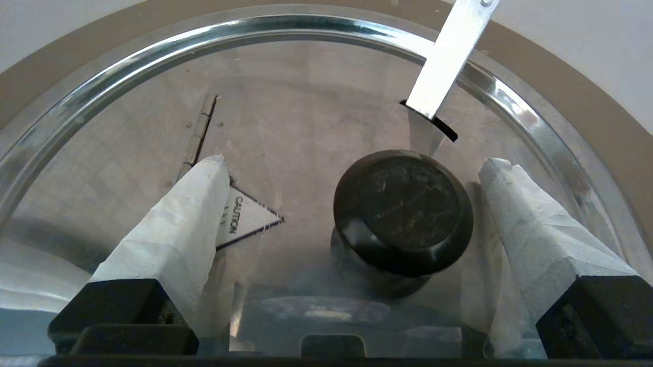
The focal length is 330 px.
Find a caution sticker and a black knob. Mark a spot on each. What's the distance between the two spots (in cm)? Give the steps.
Caution sticker: at (245, 219), depth ≈ 12.3 cm
Black knob: at (403, 208), depth ≈ 10.2 cm
Difference across the image ≈ 5.4 cm
Depth difference = 12.3 - 10.2 = 2.1 cm
Distance = √(difference across the image² + depth difference²) = √(5.4² + 2.1²) = 5.8 cm
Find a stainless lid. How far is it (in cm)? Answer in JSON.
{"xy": [285, 123], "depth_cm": 14.7}
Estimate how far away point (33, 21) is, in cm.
19.3
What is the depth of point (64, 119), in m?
0.14
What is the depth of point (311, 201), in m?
0.13
